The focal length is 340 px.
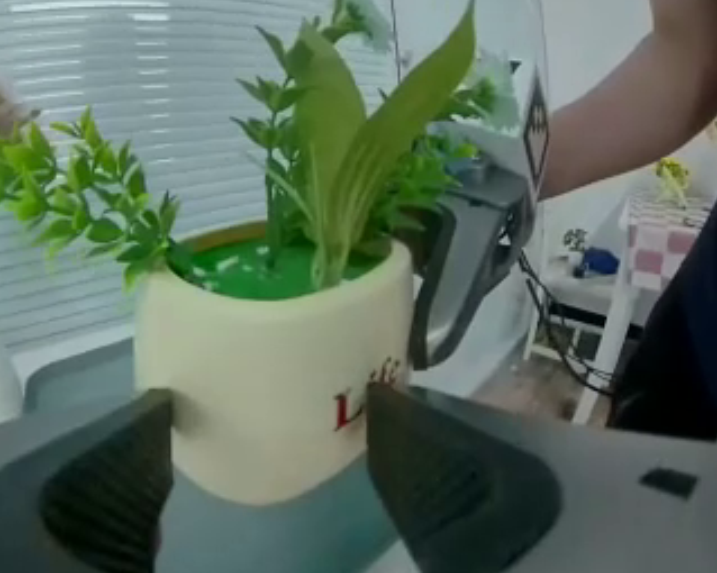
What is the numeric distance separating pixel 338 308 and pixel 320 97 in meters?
0.06

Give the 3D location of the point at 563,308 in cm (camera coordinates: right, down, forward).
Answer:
(100.1, 13.0, 163.7)

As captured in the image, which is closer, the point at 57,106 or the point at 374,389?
the point at 374,389

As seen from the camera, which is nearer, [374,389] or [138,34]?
[374,389]

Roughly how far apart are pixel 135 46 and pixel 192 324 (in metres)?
0.44

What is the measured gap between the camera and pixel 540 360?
4.628ft

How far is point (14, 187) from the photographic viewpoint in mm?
60

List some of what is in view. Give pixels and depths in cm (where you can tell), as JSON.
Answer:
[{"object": "tray", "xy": [266, 562]}, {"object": "pot", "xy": [270, 369], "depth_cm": 8.4}]

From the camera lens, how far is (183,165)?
38.9 cm

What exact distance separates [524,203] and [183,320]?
18.2 cm

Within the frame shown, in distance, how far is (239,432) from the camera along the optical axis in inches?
3.50

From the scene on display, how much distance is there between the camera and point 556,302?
1653 mm

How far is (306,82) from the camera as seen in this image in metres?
0.09

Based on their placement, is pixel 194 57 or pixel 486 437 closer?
pixel 486 437

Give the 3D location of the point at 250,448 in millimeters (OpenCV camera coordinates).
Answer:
(-29, 47, 91)

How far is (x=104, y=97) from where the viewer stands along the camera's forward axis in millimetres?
289

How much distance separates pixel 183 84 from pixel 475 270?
0.43m

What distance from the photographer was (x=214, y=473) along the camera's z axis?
0.313 ft
